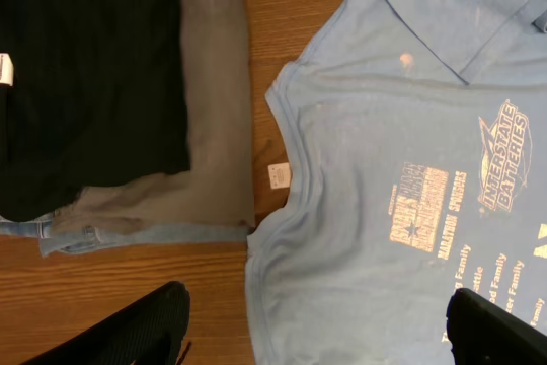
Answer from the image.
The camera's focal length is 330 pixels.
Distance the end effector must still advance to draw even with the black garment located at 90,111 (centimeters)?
19.3cm
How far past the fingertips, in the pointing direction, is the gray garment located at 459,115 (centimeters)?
29.1cm
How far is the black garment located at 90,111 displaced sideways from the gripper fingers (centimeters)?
left 18.7cm
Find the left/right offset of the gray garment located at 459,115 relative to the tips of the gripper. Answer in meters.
right 0.154m
